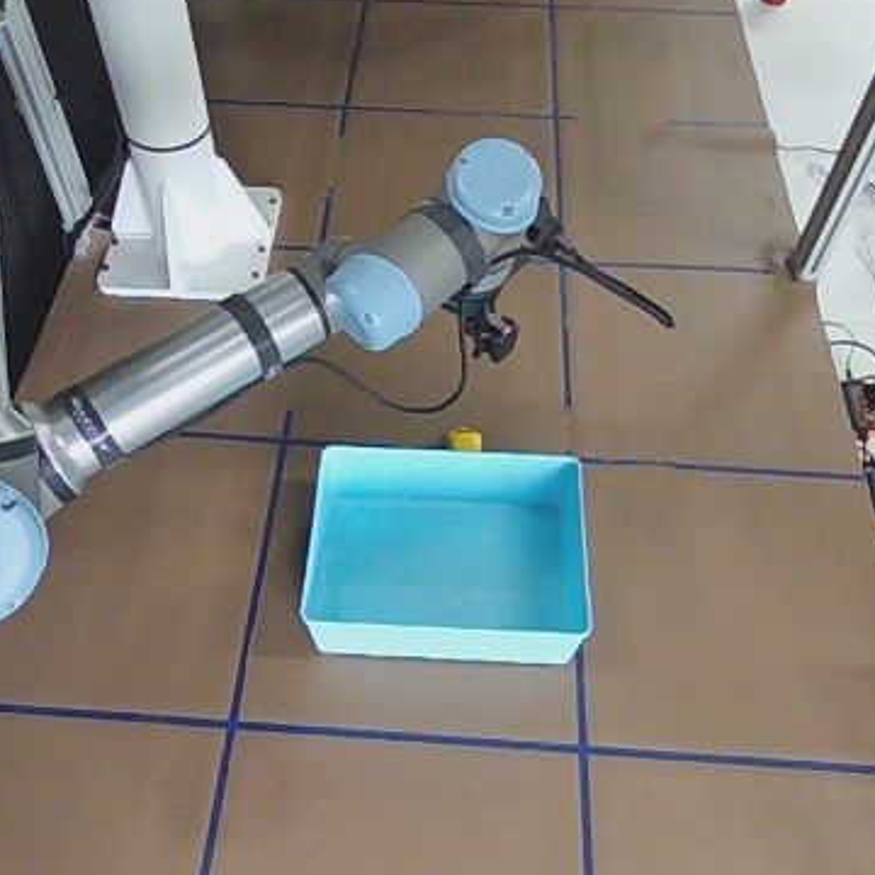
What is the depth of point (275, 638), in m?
1.086
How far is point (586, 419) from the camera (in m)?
1.277
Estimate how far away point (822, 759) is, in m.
1.002
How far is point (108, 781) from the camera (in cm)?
98.6
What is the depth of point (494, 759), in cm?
100.2
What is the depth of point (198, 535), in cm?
116.7
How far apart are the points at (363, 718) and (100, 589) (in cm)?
37.1
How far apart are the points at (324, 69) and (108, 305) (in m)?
0.732
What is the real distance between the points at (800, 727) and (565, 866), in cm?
32.0
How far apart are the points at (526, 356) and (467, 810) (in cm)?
67.3
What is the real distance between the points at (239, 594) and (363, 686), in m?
0.198
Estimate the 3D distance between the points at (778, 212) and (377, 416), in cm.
81.7
